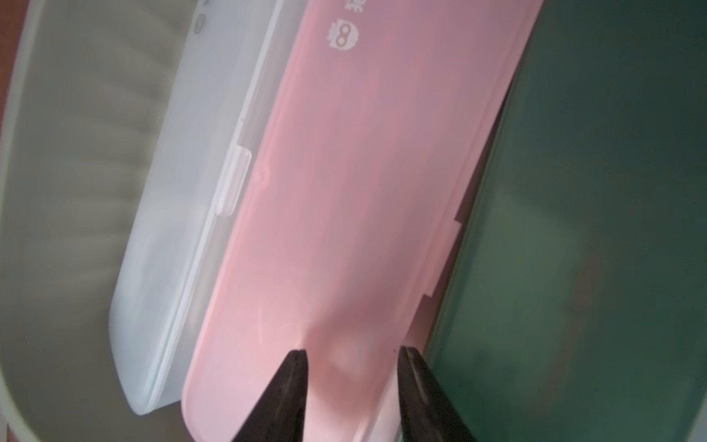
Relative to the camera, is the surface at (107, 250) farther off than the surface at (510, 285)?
yes

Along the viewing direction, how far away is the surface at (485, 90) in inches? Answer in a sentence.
The surface at (485, 90) is at a depth of 3.4 in.

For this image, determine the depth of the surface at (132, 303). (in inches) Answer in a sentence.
The surface at (132, 303) is at a depth of 5.3 in.

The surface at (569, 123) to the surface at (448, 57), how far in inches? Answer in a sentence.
The real-world distance between the surface at (569, 123) and the surface at (448, 57) is approximately 1.7 in.

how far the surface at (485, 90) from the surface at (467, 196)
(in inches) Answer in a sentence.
The distance from the surface at (485, 90) to the surface at (467, 196) is 1.3 in.

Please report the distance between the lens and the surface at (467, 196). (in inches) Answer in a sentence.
The camera is separated from the surface at (467, 196) by 3.5 in.

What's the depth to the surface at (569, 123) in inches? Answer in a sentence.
The depth at the surface at (569, 123) is 3.4 in.

